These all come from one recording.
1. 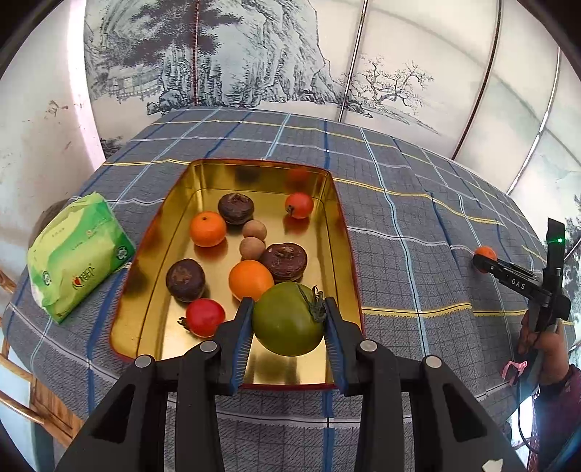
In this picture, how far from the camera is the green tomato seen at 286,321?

3.8 in

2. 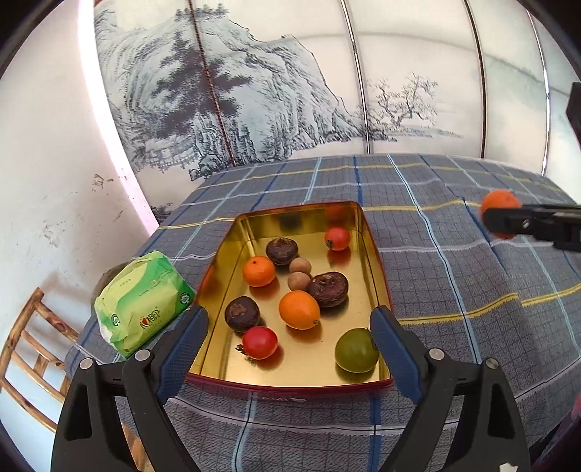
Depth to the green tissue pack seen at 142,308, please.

8.2 in

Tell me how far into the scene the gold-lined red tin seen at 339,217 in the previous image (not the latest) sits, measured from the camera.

8.5 in

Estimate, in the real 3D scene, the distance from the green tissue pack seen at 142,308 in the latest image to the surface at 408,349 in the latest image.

10.1 in

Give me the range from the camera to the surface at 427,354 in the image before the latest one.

6.9 in

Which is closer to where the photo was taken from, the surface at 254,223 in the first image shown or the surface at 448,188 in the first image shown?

the surface at 254,223 in the first image shown

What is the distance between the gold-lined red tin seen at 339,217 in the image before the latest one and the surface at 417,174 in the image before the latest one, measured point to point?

13.7 in

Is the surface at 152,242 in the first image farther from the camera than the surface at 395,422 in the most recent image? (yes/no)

yes

